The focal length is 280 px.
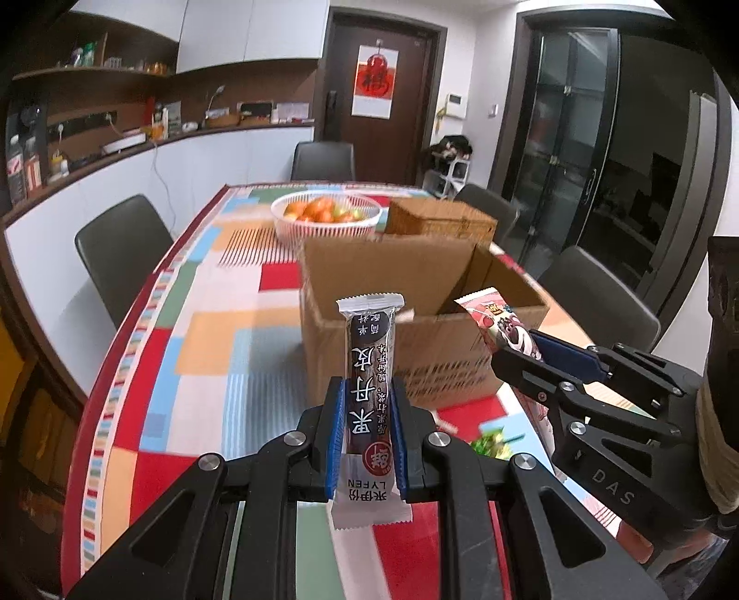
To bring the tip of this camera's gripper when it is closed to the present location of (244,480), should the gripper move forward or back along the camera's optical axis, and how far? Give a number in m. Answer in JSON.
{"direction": "back", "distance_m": 0.067}

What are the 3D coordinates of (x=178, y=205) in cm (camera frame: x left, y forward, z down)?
(118.4, 141.4, -68.6)

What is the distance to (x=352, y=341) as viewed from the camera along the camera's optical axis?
0.125m

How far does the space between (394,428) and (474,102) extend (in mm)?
2563

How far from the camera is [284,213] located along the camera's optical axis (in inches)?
25.37

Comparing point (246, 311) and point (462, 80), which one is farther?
point (462, 80)

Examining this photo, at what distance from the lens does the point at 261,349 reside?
36.0 cm

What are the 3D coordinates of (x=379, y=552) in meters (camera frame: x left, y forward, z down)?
(-0.011, 0.185, 0.210)

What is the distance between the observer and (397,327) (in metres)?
0.201

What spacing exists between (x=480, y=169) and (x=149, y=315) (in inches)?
87.28

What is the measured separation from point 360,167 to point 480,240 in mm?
1980

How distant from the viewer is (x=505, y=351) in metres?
0.131

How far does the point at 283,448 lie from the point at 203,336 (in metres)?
0.356

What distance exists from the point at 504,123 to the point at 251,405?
213.2cm

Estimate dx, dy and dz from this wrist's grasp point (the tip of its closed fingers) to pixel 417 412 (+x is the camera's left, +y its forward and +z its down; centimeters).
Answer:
(-1.9, -3.3, 0.1)

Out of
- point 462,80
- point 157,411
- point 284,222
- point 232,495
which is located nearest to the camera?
point 232,495

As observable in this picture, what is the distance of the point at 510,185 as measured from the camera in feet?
5.504

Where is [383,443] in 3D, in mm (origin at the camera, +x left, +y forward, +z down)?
(-7, 107, 52)

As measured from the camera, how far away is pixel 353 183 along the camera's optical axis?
3.698 ft

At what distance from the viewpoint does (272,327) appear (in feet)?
1.293

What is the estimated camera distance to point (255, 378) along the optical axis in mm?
321

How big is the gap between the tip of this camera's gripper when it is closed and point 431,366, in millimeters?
128

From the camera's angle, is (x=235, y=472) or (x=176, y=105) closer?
(x=235, y=472)

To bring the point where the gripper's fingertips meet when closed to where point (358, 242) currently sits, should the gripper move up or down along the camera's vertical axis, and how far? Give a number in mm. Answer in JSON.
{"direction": "up", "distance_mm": 114}

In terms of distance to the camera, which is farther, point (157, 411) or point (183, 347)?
point (183, 347)

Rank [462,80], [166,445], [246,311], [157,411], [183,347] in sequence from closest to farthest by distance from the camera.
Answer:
[166,445] < [157,411] < [183,347] < [246,311] < [462,80]

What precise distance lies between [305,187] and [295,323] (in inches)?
31.76
